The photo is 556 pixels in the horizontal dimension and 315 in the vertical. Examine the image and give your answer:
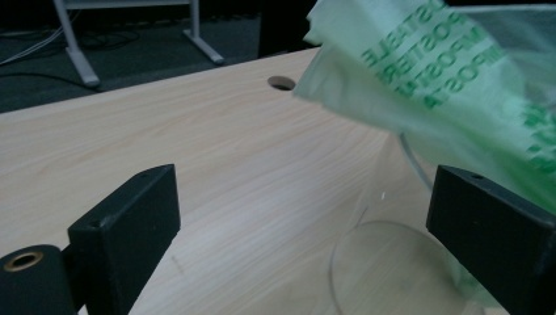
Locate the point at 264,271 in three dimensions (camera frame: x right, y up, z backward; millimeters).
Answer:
(-12, -99, -248)

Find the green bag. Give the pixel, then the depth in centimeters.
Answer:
(434,72), 15.6 centimeters

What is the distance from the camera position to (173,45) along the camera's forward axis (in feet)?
6.444

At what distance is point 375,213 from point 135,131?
11.67 inches

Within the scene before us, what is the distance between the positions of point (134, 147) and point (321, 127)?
0.804 feet

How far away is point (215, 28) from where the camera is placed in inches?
88.70

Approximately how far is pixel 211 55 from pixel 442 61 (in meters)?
1.893

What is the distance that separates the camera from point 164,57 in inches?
72.00

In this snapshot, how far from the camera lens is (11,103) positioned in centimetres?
129.7

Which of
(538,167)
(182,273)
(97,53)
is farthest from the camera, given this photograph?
(97,53)

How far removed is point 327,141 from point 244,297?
0.231 meters

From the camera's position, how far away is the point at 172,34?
2072 millimetres

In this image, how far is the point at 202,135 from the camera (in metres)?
0.356

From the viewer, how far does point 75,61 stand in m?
1.579

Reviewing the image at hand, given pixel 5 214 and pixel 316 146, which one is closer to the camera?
pixel 5 214

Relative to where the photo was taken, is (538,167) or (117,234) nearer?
(117,234)

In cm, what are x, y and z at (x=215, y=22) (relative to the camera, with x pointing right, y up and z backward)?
(-51.2, 110.5, -232.6)

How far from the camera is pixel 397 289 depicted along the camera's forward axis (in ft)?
0.840
